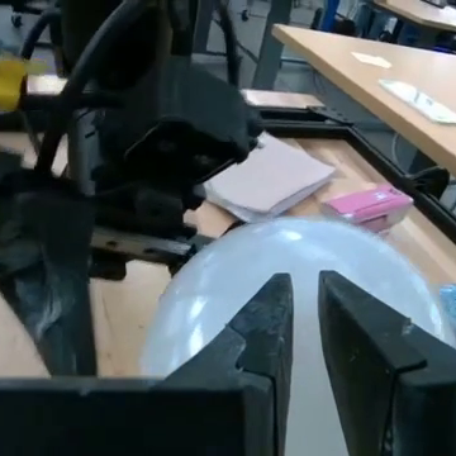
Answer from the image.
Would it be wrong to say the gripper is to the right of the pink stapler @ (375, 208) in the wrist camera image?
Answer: Yes.
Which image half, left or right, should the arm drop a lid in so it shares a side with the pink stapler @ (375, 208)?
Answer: Right.
